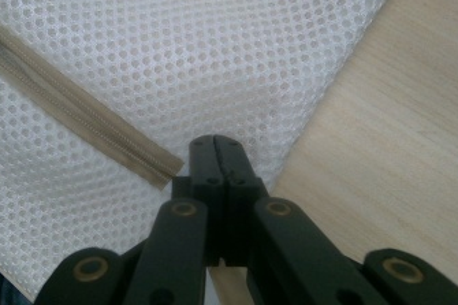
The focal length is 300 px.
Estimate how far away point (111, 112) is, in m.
0.101
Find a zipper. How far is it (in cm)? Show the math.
Position in the image: (52, 89)
Opposite edges: (23, 92), (46, 62)
Size in pixels = sqrt((46 - 23)^2 + (92 - 62)^2) = 38 px
Real size ≈ 1.4 cm
Depth = focal length * real size / size in pixels = 300 * 1.4 / 38 = 11.1 cm
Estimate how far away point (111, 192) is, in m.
0.102
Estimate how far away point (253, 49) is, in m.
0.111
